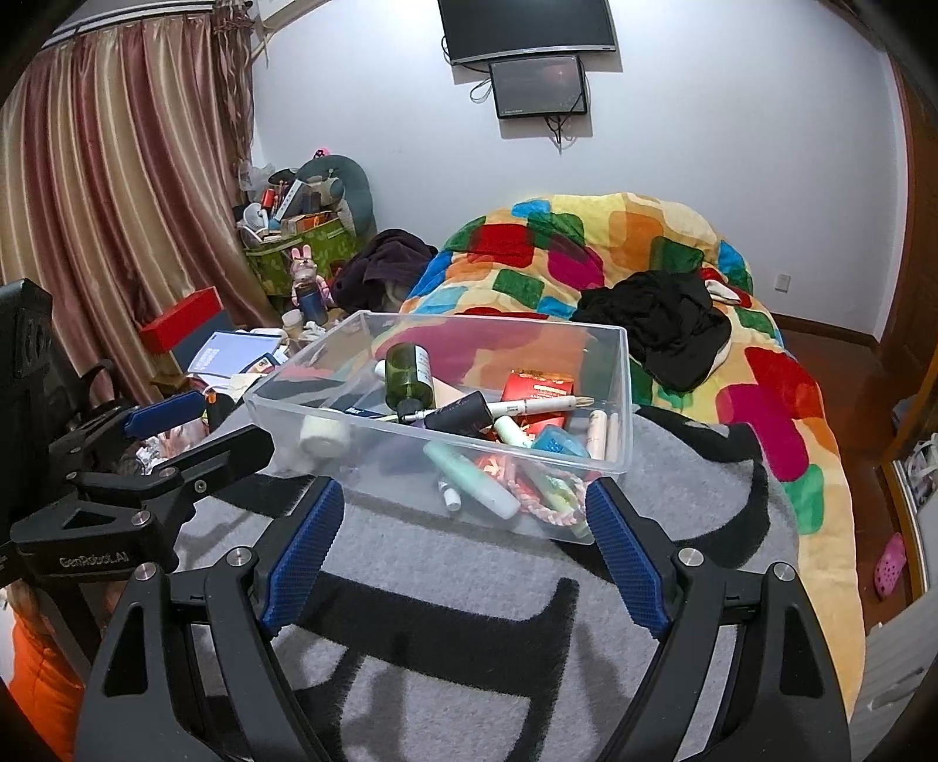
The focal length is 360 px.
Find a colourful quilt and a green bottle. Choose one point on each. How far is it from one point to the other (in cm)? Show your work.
Colourful quilt: pixel (529, 258), depth ≈ 76.6 cm
Green bottle: pixel (408, 379), depth ≈ 29.5 cm
Difference across the image ≈ 34.6 cm
Depth difference = 76.6 - 29.5 = 47.1 cm
Total distance = √(difference across the image² + depth difference²) = √(34.6² + 47.1²) = 58.4 cm
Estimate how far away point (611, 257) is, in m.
0.760
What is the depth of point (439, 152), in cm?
149.1
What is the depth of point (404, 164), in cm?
157.8
